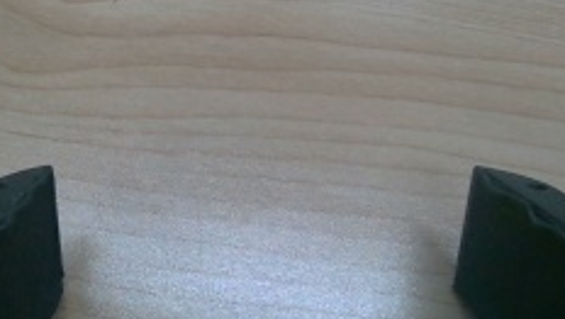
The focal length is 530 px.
| the spot at pixel (295, 6) camera depth | 14.1 cm. |
| camera range to the spot at pixel (140, 35) | 13.1 cm. |
| distance between the spot at pixel (115, 273) and the spot at pixel (40, 30) | 6.8 cm. |
